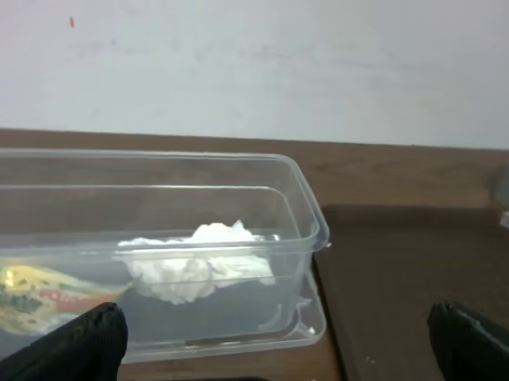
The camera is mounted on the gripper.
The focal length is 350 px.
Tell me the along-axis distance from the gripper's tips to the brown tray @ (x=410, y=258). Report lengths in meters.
0.240 meters from the fingertips.
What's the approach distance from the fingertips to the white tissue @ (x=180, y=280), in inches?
I'd say 4.3 inches.
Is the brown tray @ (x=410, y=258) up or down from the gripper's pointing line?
In the tool frame, the vertical direction toward the brown tray @ (x=410, y=258) is down.
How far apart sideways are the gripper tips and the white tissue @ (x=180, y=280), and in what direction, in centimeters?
6.1 centimeters to the left to line up with the white tissue @ (x=180, y=280).
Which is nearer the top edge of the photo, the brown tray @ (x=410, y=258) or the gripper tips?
The brown tray @ (x=410, y=258) is nearer the top of the photo than the gripper tips.
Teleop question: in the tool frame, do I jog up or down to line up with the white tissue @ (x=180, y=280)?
In the end effector's frame, the vertical direction toward the white tissue @ (x=180, y=280) is down.
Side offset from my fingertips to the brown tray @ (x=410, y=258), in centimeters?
Something like 14.6 centimeters to the right.
